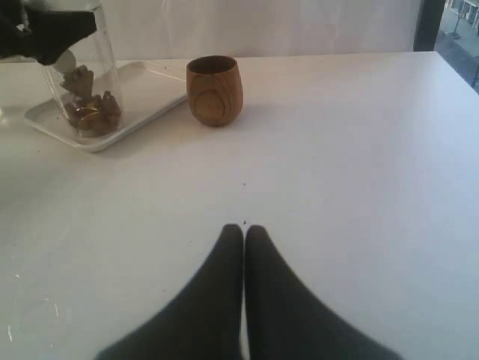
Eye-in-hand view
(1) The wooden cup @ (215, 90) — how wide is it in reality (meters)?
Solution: 0.071 m
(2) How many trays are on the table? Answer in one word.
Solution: One
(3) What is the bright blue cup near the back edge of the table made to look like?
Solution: The cup is brown, and looks like wood.
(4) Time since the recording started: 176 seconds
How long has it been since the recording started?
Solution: 176 seconds
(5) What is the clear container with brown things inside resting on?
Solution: A white tray
